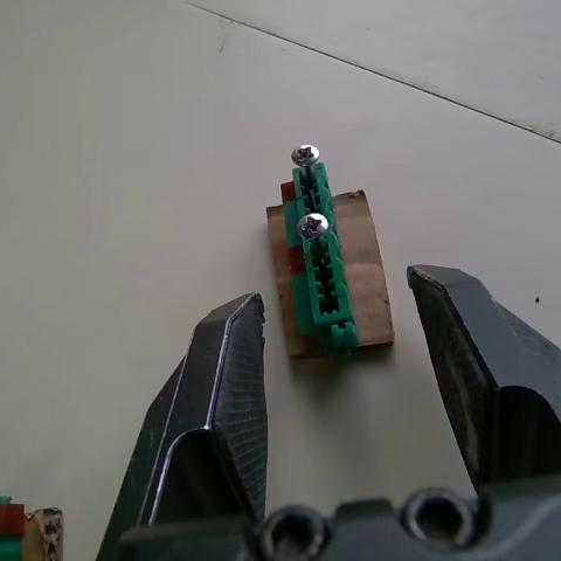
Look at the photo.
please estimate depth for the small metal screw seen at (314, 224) 99 mm
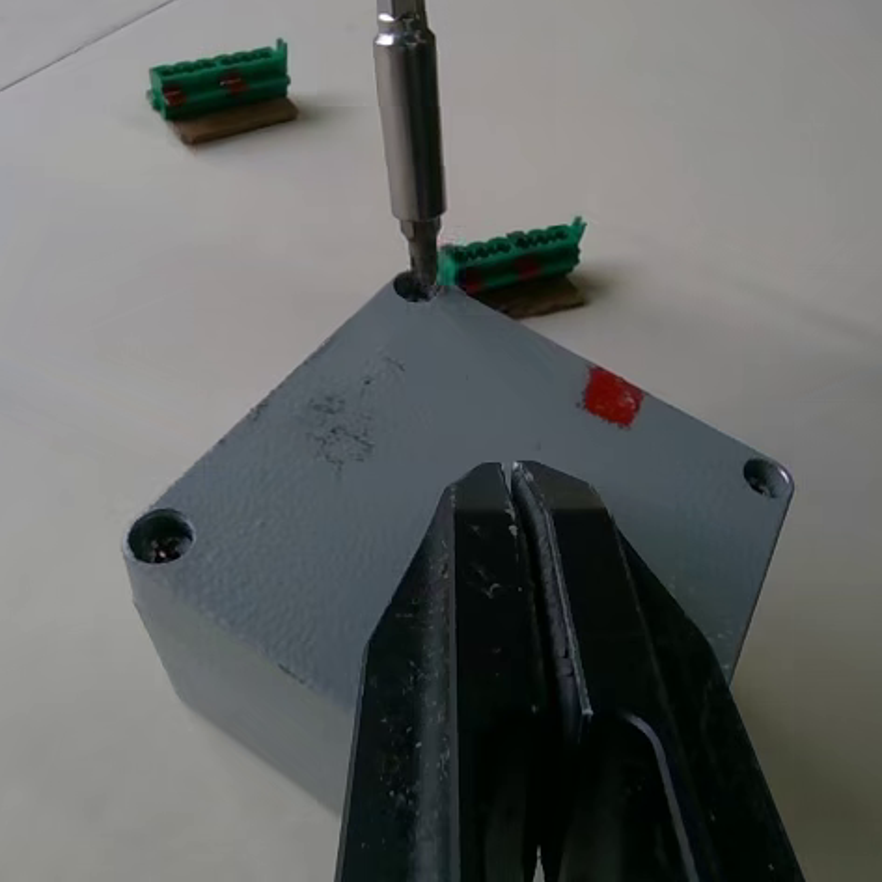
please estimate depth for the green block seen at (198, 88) 231 mm
